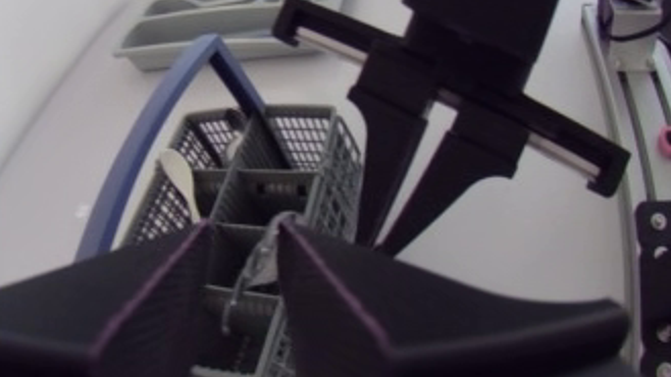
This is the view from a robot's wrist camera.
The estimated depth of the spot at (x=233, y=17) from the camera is 25.6 in.
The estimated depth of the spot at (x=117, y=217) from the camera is 9.1 in.
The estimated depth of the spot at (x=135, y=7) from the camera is 34.0 in.
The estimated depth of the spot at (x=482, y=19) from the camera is 4.5 in.
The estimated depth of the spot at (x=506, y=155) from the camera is 6.5 in.
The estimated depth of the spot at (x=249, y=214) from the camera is 15.0 in.
